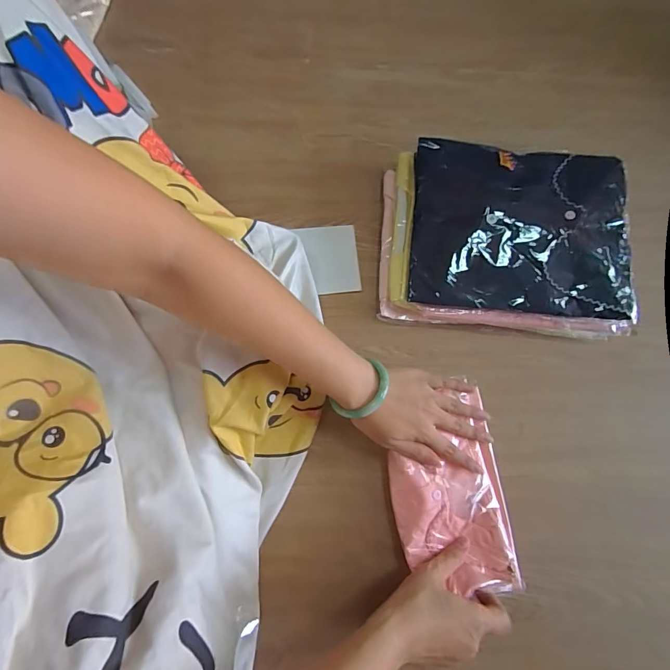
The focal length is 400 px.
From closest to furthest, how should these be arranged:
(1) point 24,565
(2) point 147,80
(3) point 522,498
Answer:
(1) point 24,565, (3) point 522,498, (2) point 147,80

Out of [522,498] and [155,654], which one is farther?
[522,498]

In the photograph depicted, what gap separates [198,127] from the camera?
60.2cm

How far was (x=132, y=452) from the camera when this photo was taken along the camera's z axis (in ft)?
1.255

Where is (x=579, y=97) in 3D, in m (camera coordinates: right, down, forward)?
(0.385, -0.374, 0.627)

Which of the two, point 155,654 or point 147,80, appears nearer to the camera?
point 155,654

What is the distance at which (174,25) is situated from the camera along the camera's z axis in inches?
25.08

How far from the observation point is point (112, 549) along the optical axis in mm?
318

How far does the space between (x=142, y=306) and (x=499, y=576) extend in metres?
0.471

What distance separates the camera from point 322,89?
62.3 centimetres

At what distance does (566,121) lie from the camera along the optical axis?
0.616 metres

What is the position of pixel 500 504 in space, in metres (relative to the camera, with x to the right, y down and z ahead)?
(0.187, 0.191, 0.448)

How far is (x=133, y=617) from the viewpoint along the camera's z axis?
31.3 cm

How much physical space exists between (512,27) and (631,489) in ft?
2.362

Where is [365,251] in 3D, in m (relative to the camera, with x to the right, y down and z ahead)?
(0.043, -0.115, 0.548)

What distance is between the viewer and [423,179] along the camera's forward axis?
505 mm

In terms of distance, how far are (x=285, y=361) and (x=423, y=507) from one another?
0.753 ft

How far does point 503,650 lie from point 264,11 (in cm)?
94.8

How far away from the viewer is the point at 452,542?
439mm

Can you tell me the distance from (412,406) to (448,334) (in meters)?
0.141

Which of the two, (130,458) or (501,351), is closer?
(130,458)

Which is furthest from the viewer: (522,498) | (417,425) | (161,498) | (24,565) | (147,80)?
(147,80)

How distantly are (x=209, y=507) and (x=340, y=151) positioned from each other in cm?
50.5
